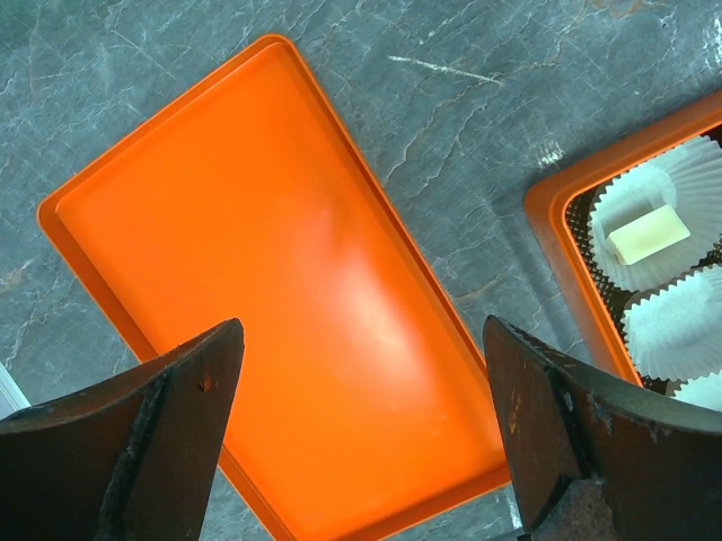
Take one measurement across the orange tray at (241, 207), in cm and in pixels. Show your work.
Actual span: about 32.6 cm
Edges: (153, 117), (437, 513)
Span in the image = sqrt((437 - 153)^2 + (513 - 117)^2) = 487 px
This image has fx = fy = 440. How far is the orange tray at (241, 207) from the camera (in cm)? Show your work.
Distance = focal length * actual span / span in the image = 440 * 32.6 / 487 = 29.5 cm
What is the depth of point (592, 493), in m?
0.08
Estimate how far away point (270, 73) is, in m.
0.26
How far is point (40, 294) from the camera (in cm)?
30.9
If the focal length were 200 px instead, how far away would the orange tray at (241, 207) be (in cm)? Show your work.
Distance = focal length * actual span / span in the image = 200 * 32.6 / 487 = 13.4 cm
